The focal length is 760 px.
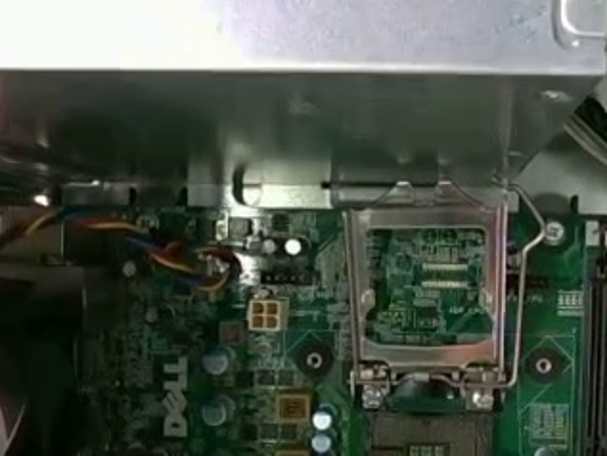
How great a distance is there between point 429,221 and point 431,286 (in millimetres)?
31

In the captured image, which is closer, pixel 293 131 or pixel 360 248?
pixel 293 131

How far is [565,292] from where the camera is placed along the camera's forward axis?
0.24 meters

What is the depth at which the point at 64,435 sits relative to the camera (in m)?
0.21

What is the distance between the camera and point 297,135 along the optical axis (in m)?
0.17

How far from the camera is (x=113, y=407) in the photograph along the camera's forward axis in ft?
0.86

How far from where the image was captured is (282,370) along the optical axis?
25.3 centimetres

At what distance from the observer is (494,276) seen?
0.23 meters

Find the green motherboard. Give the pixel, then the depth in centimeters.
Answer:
(198,414), 25.8 centimeters

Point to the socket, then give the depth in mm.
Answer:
[431,445], 242 mm

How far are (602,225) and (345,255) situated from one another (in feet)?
0.27

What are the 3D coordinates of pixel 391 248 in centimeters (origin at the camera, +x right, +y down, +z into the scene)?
(2.9, 0.7, 24.9)

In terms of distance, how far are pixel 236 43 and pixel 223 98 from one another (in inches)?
0.84

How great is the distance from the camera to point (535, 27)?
0.10m

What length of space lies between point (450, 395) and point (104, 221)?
0.12m

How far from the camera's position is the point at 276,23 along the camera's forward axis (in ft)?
0.37

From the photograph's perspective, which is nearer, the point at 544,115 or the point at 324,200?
the point at 544,115

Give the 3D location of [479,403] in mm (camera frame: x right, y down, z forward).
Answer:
(57, 57, 240)
